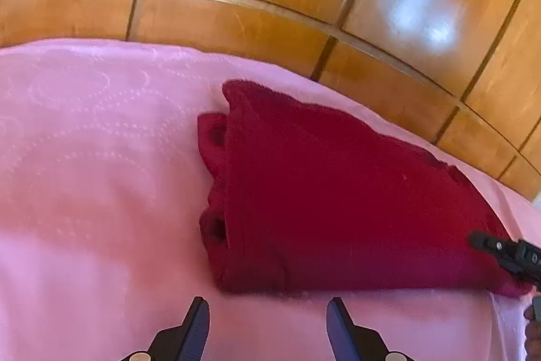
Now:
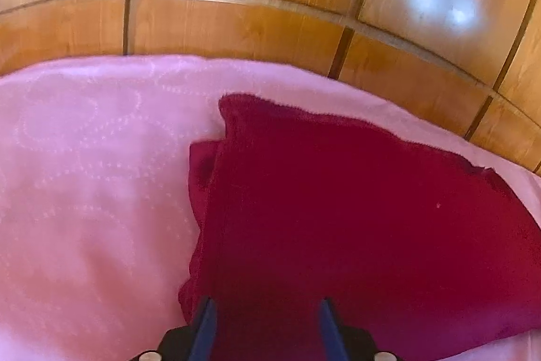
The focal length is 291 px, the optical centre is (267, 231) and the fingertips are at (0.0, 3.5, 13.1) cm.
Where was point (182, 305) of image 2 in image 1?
[202, 231]
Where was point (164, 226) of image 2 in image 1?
[179, 174]
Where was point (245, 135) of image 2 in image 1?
[251, 110]
